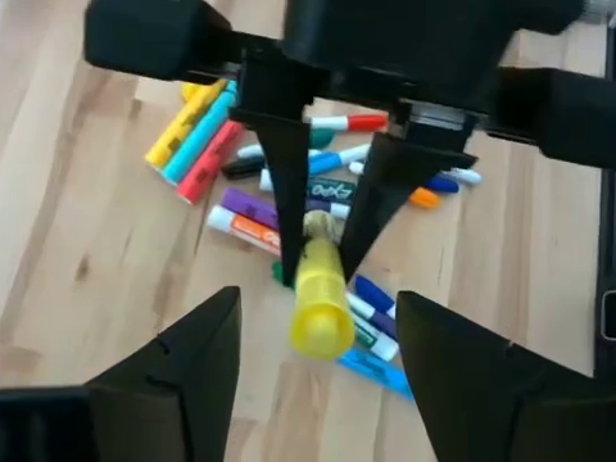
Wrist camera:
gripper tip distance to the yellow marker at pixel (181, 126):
28 cm.
